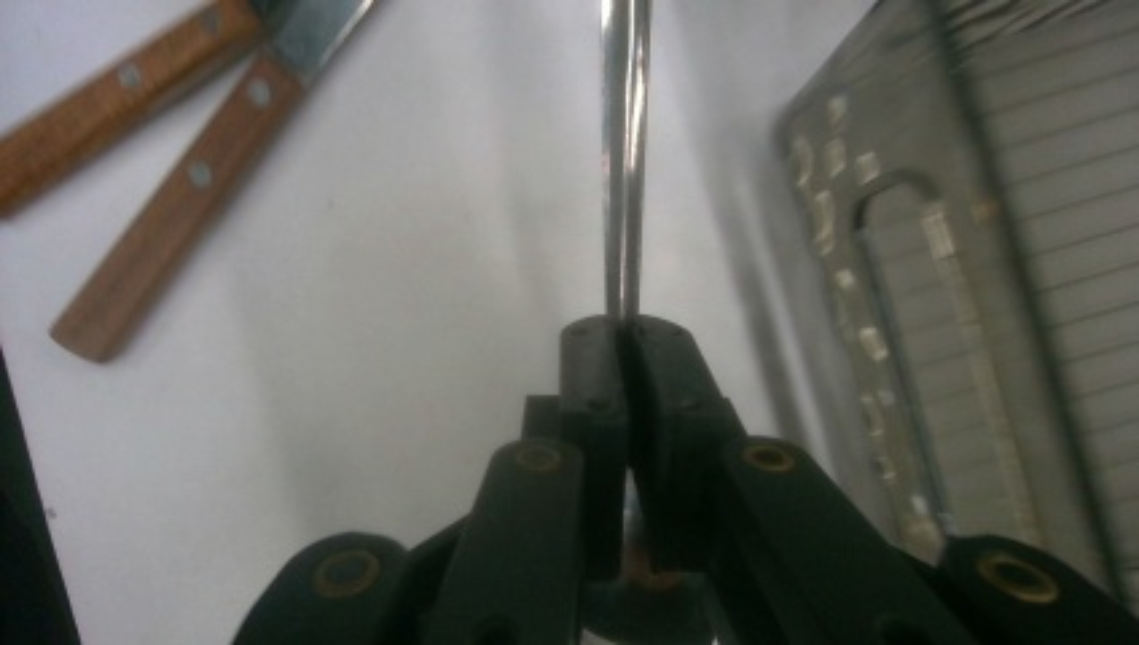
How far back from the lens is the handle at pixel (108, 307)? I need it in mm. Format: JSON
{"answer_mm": 160}
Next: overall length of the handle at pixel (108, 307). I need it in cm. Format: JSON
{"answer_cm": 9.7}
